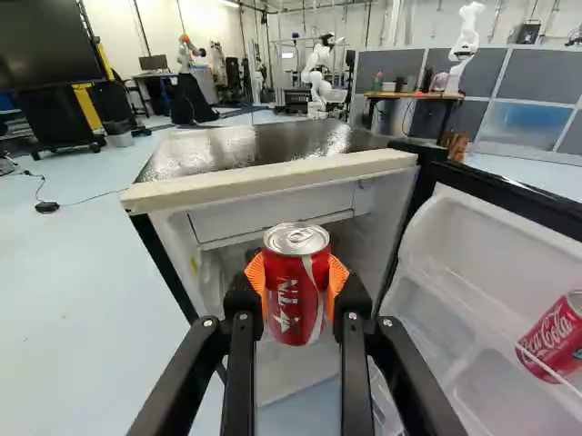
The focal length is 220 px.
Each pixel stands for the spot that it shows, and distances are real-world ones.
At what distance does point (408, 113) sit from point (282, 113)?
383.5 cm

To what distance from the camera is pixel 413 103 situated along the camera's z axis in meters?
2.83

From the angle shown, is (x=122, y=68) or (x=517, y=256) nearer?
(x=517, y=256)

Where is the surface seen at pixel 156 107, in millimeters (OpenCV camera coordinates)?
(-3857, -3256, 5710)

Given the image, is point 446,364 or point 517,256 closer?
point 517,256

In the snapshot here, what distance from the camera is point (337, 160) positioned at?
34.2cm

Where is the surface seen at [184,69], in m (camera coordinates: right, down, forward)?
(-2.568, -3.514, 4.676)

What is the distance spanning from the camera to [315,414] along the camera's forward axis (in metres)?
0.68

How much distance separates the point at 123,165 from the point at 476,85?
174.14 inches

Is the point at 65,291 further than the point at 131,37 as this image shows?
No

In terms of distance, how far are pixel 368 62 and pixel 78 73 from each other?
3.50 metres

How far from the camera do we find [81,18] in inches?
85.80

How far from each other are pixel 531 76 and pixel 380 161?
3.48 metres

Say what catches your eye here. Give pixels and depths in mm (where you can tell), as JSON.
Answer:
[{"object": "dark screen", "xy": [45, 41]}, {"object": "upright red drink can", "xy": [296, 294], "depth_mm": 169}, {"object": "open fridge", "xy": [274, 186], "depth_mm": 305}, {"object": "worktop", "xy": [400, 95], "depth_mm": 2481}]

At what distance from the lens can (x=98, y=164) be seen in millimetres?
2743

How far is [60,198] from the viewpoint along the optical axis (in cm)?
196.7

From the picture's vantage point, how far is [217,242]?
42.3 cm

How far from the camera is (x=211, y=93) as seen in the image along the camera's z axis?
6282 mm
